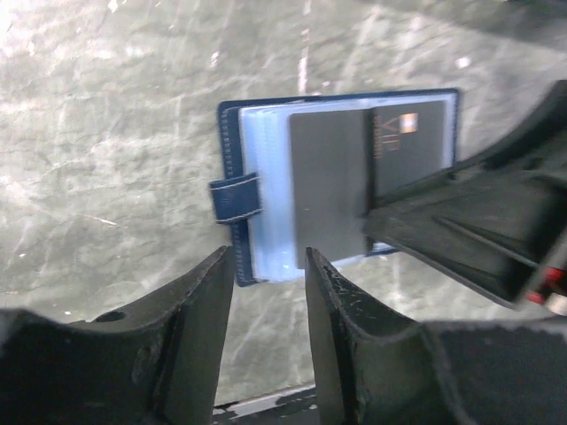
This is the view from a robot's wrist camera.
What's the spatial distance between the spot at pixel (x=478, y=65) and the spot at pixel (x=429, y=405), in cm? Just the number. 26.3
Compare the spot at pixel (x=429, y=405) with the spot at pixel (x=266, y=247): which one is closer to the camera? spot at pixel (x=429, y=405)
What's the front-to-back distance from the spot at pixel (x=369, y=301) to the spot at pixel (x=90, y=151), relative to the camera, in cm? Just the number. 7.1
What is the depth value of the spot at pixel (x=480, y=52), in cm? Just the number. 23.1
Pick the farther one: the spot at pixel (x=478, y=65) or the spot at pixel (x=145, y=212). spot at pixel (x=478, y=65)
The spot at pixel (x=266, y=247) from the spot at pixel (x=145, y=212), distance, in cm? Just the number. 6.5
